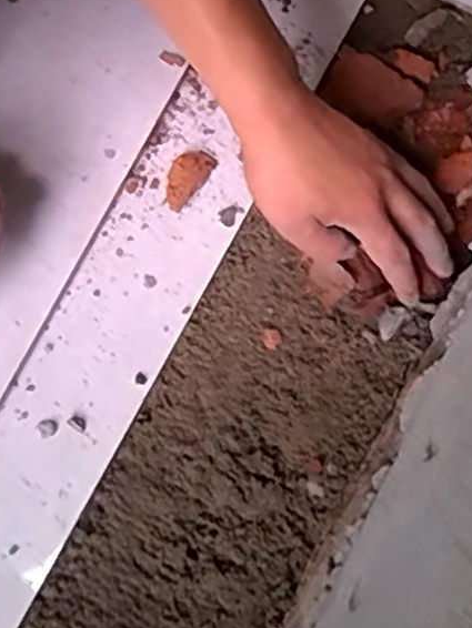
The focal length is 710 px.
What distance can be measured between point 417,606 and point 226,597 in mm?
250

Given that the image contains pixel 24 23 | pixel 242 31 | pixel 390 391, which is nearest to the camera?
pixel 242 31

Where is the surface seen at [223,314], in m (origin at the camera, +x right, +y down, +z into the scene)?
(-0.008, -0.001, 0.496)

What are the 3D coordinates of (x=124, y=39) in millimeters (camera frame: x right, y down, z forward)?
(-81, -201, 500)

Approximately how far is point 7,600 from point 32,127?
0.313 meters

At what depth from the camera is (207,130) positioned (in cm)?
50.5

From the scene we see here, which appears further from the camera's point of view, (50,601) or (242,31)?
(50,601)

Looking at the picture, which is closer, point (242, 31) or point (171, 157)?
point (242, 31)

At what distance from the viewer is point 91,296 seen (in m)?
0.497

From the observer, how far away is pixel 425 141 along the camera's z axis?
49.3cm

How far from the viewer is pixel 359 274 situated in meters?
0.483

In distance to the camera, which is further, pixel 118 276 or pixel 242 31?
pixel 118 276

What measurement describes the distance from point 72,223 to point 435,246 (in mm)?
247

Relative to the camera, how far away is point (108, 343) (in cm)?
49.3

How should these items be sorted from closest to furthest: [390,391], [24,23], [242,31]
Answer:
[242,31], [390,391], [24,23]

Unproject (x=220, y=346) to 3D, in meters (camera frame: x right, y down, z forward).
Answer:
(-0.011, 0.020, 0.494)

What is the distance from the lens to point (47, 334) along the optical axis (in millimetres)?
494

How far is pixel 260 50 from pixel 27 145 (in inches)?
7.95

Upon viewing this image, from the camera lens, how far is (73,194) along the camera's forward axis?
492 millimetres

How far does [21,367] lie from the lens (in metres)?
0.491

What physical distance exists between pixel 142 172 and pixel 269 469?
0.725 feet

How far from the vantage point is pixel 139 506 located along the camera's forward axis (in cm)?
48.7
